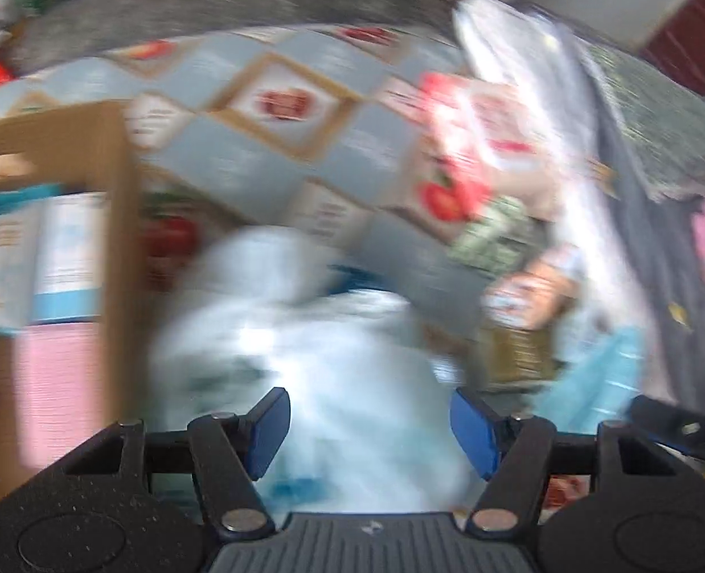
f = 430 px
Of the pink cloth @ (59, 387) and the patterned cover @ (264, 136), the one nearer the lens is the pink cloth.
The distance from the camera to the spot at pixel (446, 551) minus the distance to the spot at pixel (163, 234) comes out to -28.8 cm.
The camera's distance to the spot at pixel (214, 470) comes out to 7.5 cm.
